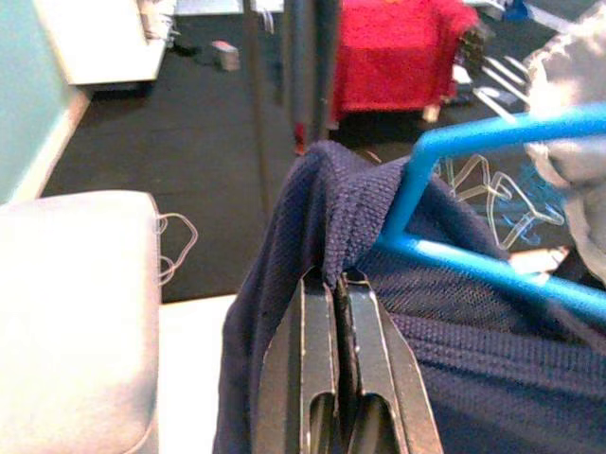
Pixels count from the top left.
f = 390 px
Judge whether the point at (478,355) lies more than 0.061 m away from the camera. yes
